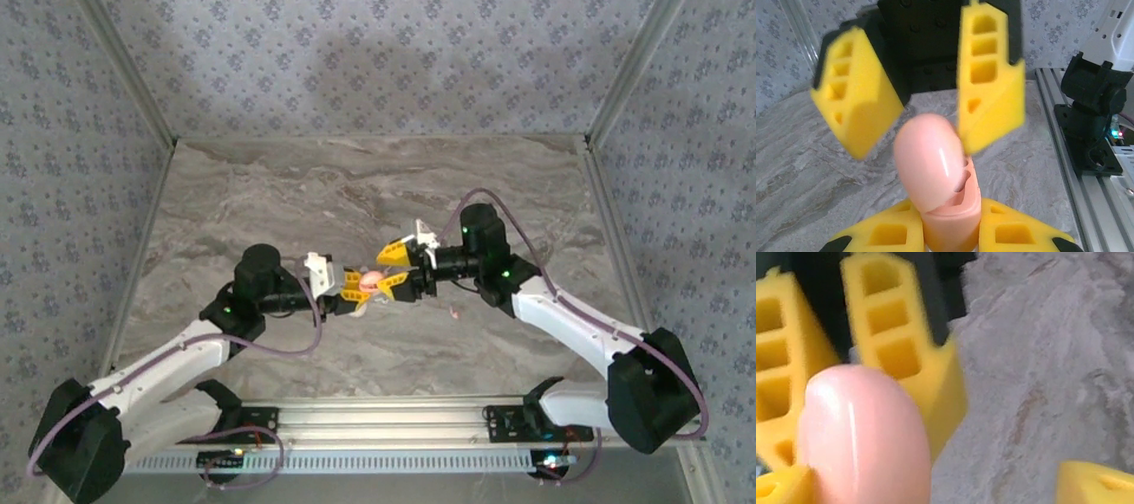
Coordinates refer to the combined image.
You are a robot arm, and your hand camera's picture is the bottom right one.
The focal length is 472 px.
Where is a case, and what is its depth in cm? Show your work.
Pixel: (862, 472)
Endpoints: (818, 481), (931, 481)
Apparent size = 931 - 818 = 113 px
Physical size ≈ 2.1 cm
Depth = focal length * physical size / apparent size = 472 * 2.1 / 113 = 8.8 cm
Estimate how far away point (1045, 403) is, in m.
0.407
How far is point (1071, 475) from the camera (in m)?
0.085
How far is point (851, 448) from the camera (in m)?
0.085
